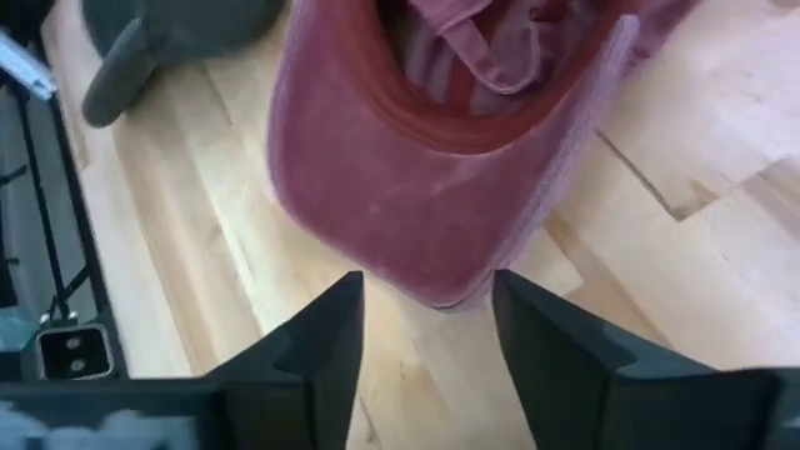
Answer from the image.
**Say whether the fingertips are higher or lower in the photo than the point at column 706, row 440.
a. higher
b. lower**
a.

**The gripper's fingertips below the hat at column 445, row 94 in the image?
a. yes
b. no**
a.

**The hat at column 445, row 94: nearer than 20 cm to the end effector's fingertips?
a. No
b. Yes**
b.

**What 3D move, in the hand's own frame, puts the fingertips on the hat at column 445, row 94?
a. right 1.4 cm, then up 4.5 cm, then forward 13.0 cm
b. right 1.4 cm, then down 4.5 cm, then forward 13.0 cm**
a.

